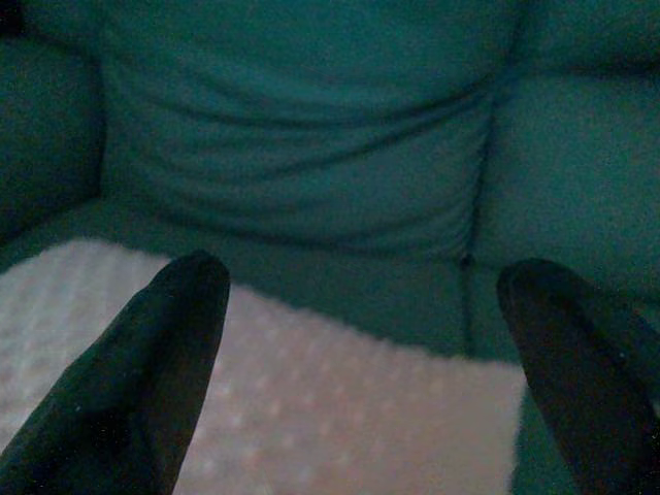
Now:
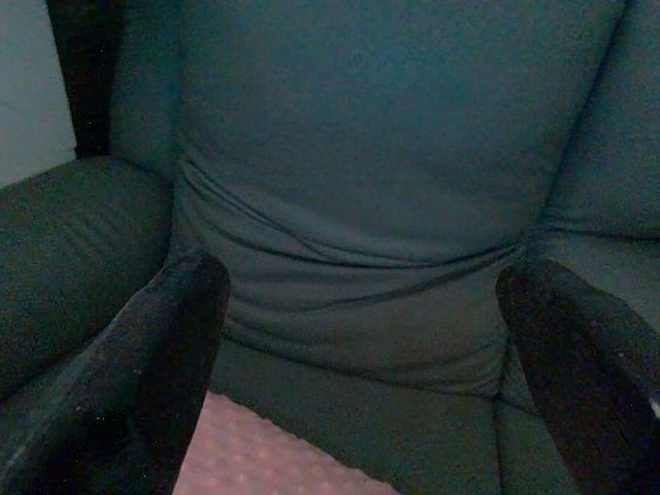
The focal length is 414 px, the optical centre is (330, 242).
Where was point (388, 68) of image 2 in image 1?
out of view
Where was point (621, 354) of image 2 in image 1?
on the gripper
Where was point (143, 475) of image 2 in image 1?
on the gripper
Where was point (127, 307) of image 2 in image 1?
on the gripper
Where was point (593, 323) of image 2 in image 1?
on the gripper
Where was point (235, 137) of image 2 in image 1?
out of view
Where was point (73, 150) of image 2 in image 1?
out of view
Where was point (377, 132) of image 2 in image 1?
out of view
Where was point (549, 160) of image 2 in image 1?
out of view
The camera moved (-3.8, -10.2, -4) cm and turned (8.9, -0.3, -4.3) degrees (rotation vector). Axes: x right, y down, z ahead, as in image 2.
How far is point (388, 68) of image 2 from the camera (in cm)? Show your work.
In image 1: out of view, so can't triangulate
Estimated depth: about 41.9 cm
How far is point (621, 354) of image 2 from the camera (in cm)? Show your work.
In image 1: it moves with the camera, so can't triangulate
Estimated depth: about 6.3 cm
